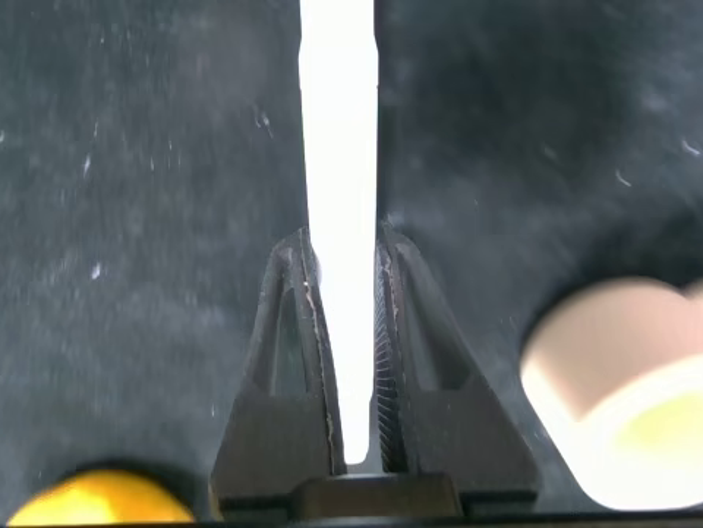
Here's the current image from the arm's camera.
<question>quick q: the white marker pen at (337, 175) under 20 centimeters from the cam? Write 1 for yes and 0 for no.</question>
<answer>1</answer>
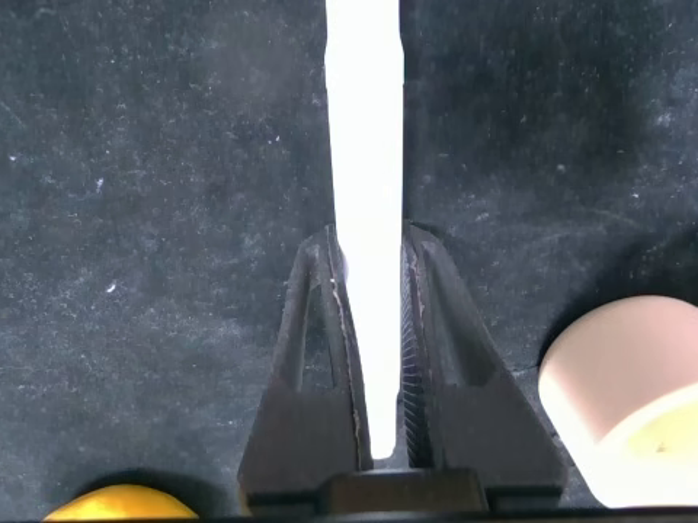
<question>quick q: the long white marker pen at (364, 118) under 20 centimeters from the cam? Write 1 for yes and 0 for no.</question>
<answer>1</answer>
